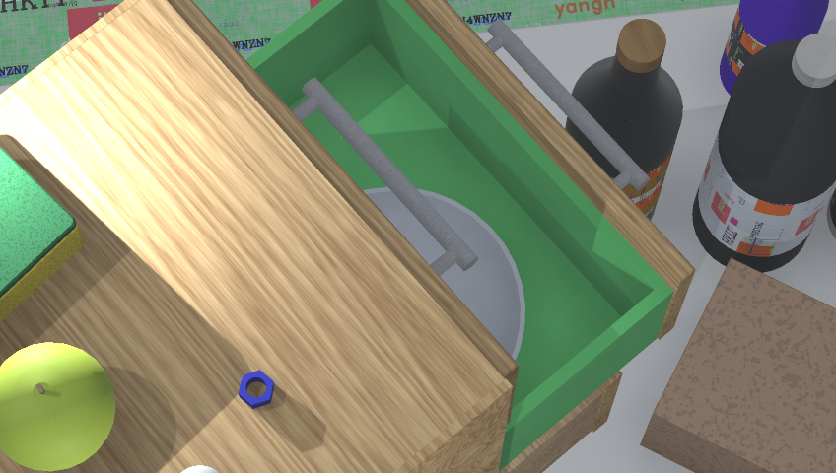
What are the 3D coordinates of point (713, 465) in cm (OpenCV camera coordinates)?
(20.7, 16.0, 169.3)

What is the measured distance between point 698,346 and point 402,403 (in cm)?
49.8

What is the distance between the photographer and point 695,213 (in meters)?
1.777

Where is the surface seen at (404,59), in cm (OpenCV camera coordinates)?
(-0.8, -11.0, 150.6)

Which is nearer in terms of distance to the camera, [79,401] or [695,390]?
[79,401]

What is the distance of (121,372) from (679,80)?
73.2 centimetres

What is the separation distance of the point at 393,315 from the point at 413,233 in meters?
0.270

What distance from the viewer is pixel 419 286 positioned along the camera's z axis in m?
1.227

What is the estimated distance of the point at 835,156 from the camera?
1562 mm

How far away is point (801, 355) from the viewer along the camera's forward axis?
5.453 feet

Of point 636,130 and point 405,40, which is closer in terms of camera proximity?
point 405,40

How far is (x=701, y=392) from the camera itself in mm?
1653

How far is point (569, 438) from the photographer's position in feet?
5.116

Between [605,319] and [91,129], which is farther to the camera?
[605,319]

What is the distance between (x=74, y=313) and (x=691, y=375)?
0.568 m

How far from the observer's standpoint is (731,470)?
66.19 inches

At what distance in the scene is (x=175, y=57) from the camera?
4.152ft
